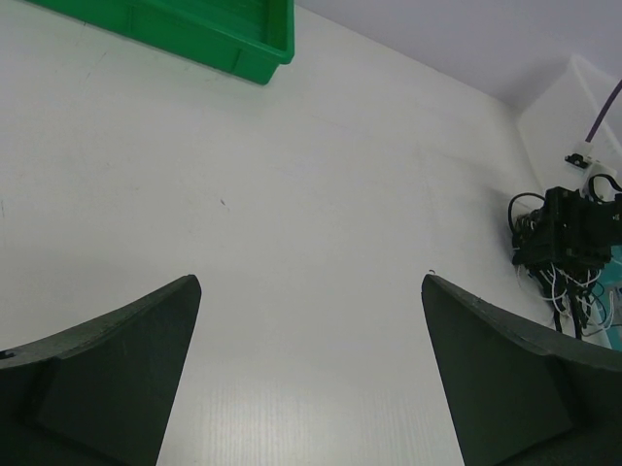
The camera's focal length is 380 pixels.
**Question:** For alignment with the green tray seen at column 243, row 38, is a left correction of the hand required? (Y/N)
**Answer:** Y

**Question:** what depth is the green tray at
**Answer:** In this image, the depth of the green tray is roughly 0.448 metres.

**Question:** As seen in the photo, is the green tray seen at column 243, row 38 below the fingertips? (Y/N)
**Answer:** N.

